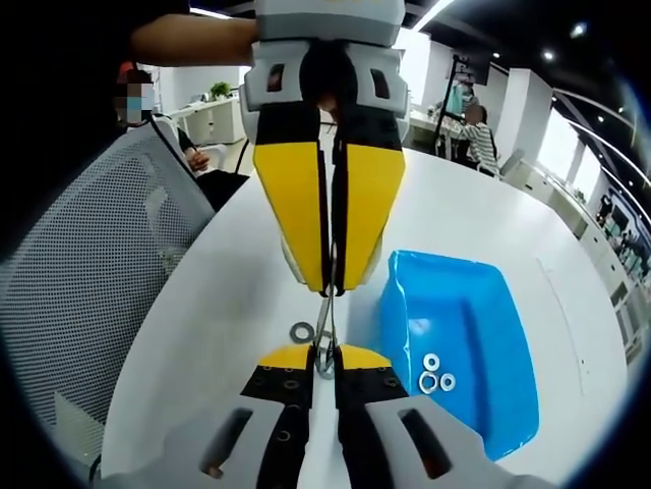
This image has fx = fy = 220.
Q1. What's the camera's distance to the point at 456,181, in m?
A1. Looks like 0.460 meters.

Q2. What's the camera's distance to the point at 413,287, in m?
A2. Looks like 0.185 meters.

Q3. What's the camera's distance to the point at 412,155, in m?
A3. Looks like 0.562 meters.

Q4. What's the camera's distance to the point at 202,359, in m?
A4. Looks like 0.133 meters.

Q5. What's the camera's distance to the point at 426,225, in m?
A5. Looks like 0.293 meters.

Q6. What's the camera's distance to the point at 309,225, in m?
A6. Looks like 0.060 meters.

